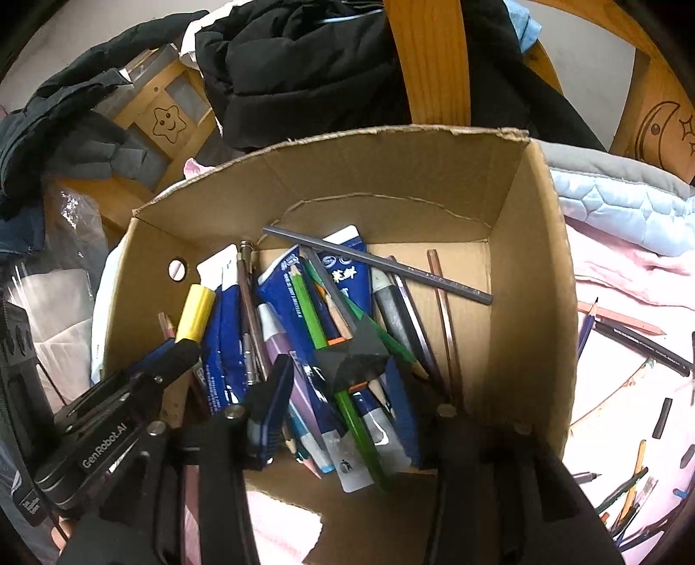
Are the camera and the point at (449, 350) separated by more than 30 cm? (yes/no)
no

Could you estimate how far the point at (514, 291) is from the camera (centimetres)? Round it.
12 cm

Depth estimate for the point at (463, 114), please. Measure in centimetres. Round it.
15 cm

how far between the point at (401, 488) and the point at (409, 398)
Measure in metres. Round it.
0.09 m

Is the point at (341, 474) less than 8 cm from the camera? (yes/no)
no

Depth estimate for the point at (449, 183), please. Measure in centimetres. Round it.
13 cm

